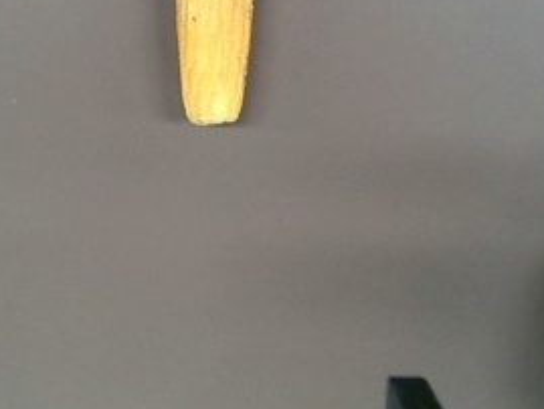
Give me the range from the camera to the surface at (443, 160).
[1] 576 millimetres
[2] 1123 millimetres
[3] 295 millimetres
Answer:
[1] 576 millimetres
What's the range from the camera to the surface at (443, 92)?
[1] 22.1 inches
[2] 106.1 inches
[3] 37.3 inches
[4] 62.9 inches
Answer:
[1] 22.1 inches
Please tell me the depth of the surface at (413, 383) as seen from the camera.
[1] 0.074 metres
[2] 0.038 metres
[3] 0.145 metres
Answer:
[3] 0.145 metres
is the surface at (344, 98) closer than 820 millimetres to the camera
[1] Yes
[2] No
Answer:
[1] Yes
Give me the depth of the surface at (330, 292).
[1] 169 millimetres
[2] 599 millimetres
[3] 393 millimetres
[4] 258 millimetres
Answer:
[2] 599 millimetres
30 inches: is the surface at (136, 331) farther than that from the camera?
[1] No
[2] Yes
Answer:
[1] No
